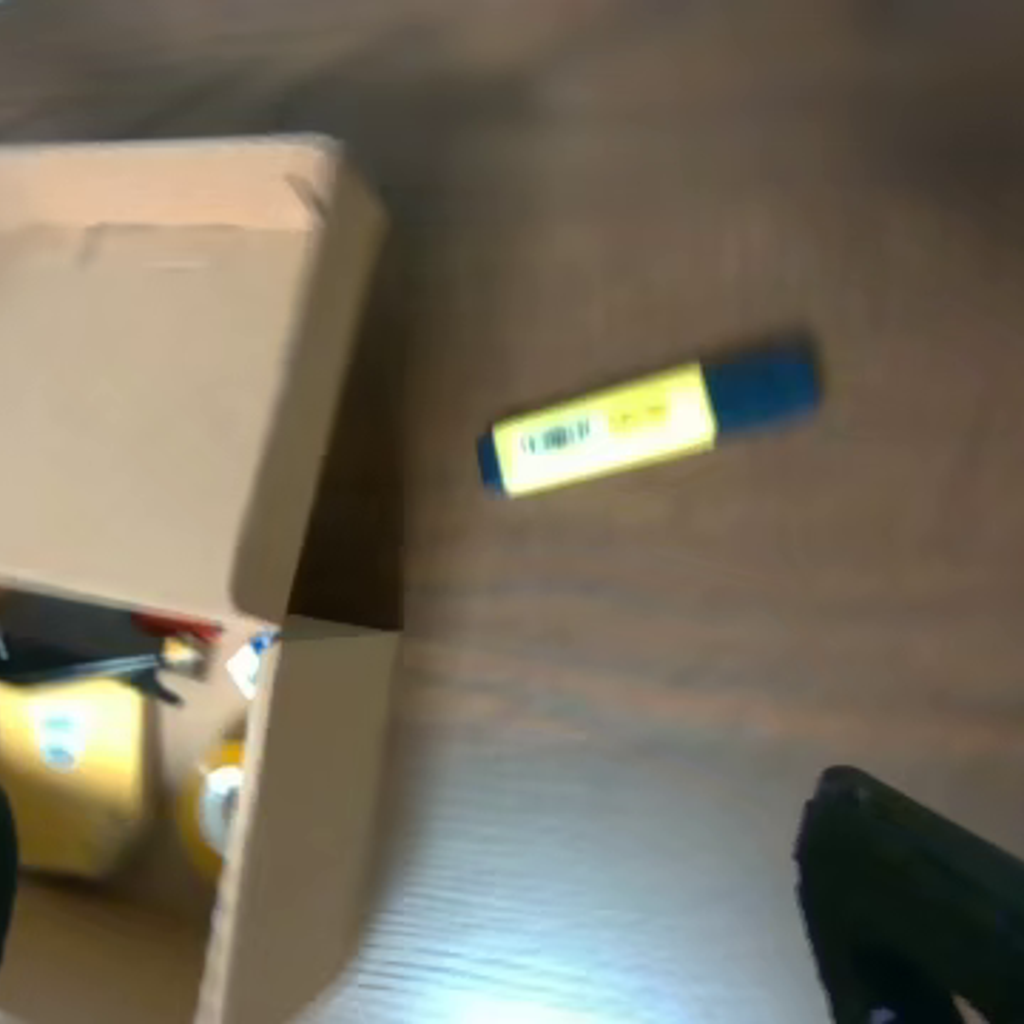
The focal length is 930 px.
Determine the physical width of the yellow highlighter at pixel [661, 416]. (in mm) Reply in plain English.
For the yellow highlighter at pixel [661, 416], the width is 29 mm.

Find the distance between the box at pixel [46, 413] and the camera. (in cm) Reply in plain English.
The z-distance from the camera to the box at pixel [46, 413] is 31.6 cm.

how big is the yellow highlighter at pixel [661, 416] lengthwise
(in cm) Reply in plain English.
The longest visible dimension of the yellow highlighter at pixel [661, 416] is 11.5 cm.

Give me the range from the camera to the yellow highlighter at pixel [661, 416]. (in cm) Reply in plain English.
The camera is separated from the yellow highlighter at pixel [661, 416] by 31.4 cm.

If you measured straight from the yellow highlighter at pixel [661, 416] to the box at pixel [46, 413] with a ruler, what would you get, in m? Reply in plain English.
The direct distance between the yellow highlighter at pixel [661, 416] and the box at pixel [46, 413] works out to 0.210 m.

